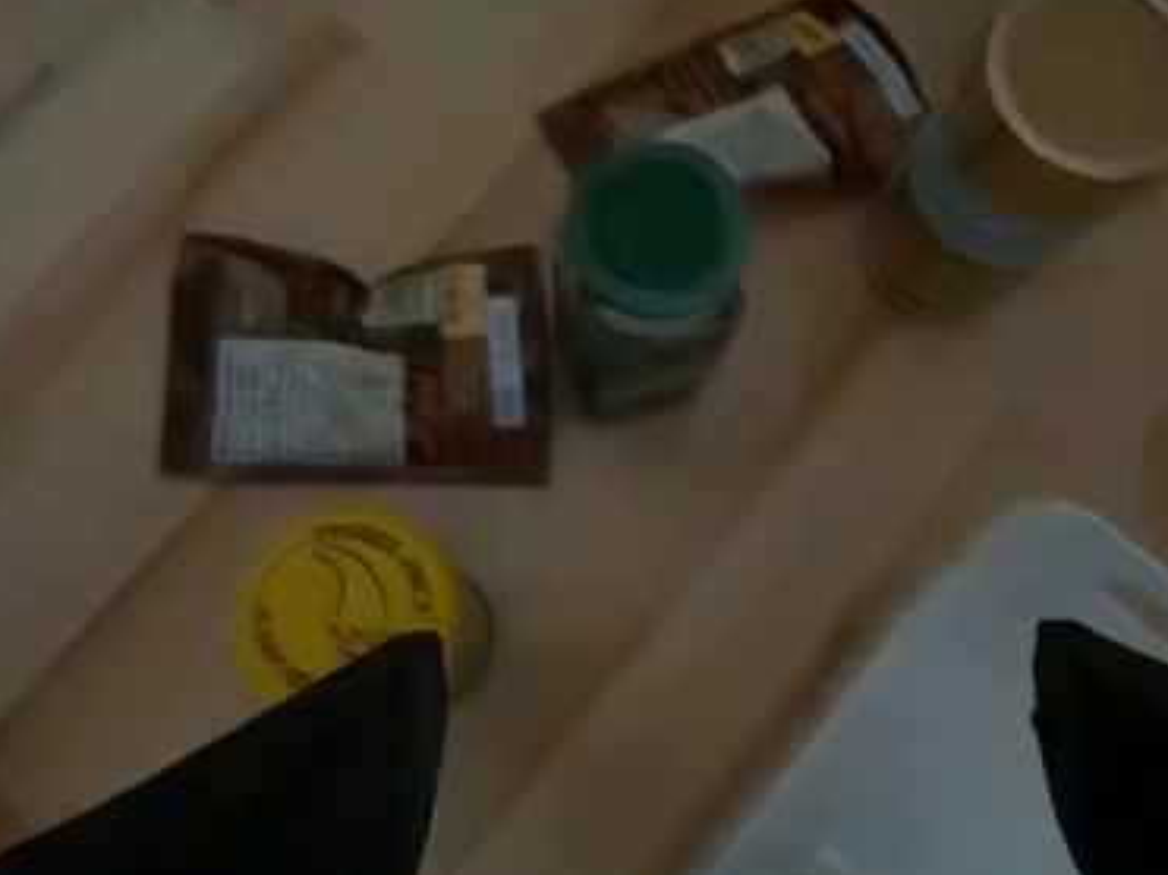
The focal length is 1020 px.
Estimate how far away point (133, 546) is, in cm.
32.3
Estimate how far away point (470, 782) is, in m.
0.318
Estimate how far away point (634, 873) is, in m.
0.318
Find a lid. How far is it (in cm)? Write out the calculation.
Location: (656, 228)
Endpoints: (575, 200), (744, 261)
Size in the image = √((744 − 575)² + (261 − 200)²) = 180 px
Real size ≈ 4.2 cm
Distance from the camera = focal length × real size ÷ size in the image = 1020 × 4.2 ÷ 180 = 23.8 cm
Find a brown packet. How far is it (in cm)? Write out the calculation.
Location: (341, 382)
Endpoints: (167, 355), (545, 366)
Size in the image = √((545 − 167)² + (366 − 355)²) = 378 px
Real size ≈ 12.1 cm
Distance from the camera = focal length × real size ÷ size in the image = 1020 × 12.1 ÷ 378 = 32.7 cm
